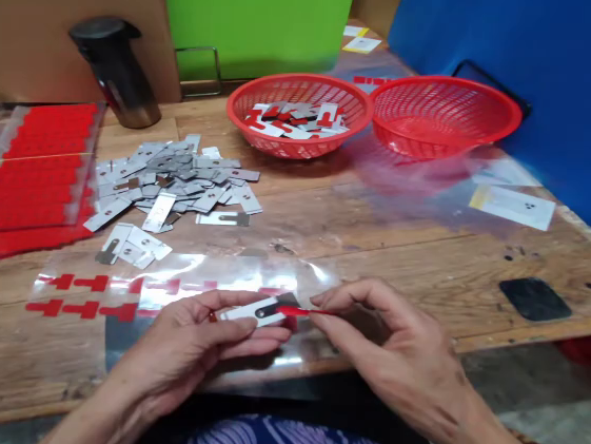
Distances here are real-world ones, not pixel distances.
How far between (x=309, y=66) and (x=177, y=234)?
17.27 inches

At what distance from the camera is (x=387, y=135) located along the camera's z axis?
1.592 feet

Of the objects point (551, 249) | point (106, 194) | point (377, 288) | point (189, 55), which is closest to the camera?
point (377, 288)

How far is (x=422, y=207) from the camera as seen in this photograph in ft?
1.438

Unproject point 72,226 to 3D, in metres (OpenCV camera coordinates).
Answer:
(-0.268, 0.010, 0.359)

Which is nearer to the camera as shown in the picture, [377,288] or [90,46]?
[377,288]

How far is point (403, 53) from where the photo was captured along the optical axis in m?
0.591

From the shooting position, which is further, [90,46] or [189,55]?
[189,55]

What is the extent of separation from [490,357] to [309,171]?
0.975m

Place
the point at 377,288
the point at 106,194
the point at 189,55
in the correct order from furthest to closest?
1. the point at 189,55
2. the point at 106,194
3. the point at 377,288

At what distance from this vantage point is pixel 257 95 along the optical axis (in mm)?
466

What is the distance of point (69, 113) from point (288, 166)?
38.6 centimetres

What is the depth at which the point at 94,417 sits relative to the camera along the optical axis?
0.195 m

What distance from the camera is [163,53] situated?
1.357ft

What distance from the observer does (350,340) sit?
24.6cm

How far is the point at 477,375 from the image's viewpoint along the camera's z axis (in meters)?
1.049

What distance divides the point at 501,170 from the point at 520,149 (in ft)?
0.137

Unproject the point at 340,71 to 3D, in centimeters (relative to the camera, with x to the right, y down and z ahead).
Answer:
(8.4, -36.3, 58.8)

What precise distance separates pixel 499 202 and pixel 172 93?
0.502 m

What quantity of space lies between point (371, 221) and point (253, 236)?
140 mm

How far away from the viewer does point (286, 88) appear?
0.480m

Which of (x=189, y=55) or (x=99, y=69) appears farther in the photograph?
(x=189, y=55)

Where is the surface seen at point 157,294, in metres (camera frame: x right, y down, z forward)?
(-0.142, 0.099, 0.336)
